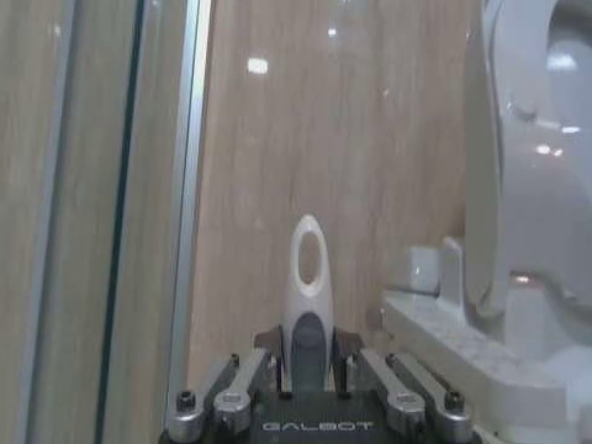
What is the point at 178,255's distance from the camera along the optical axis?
2.498ft

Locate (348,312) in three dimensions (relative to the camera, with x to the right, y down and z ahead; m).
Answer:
(0.108, 0.140, 0.824)

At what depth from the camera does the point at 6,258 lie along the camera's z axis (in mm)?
735

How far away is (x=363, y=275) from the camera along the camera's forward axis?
0.84 m

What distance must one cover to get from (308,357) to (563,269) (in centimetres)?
46.9

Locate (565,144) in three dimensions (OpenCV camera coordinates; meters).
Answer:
(0.350, -0.075, 0.519)

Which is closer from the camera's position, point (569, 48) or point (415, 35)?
point (569, 48)

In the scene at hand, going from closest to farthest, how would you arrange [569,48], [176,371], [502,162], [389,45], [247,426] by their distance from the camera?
[247,426], [502,162], [569,48], [176,371], [389,45]

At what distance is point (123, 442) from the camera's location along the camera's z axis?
0.69 meters

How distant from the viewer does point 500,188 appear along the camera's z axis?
505 mm

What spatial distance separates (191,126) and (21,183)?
0.33 metres

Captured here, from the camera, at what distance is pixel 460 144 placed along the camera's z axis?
2.915ft

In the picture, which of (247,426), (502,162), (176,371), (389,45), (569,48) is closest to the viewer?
(247,426)

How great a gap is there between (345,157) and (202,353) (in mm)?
422

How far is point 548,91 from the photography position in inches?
21.61

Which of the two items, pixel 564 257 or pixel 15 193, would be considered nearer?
pixel 564 257

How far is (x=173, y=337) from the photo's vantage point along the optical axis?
74.8cm

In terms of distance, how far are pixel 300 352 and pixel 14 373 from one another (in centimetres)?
75.3

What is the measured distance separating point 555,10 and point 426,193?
34.6 centimetres

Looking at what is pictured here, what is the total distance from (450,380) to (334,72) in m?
0.61

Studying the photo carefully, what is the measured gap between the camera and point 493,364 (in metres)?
0.36

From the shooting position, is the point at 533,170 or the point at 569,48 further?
the point at 569,48

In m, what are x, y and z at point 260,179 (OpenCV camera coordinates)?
(-0.073, -0.066, 0.835)
